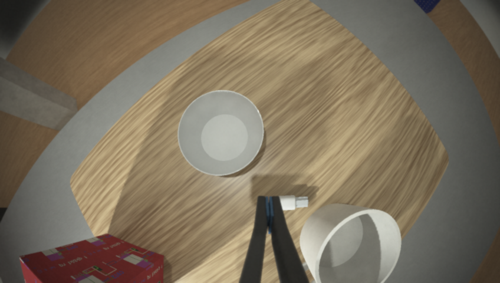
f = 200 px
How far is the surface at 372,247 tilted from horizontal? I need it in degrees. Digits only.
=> 87
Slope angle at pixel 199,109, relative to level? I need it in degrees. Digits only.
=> 63
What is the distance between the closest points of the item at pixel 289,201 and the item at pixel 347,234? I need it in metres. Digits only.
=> 0.013
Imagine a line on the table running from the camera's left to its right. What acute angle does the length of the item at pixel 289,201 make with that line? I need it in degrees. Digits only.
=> 1
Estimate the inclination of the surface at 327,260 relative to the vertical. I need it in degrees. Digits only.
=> 90
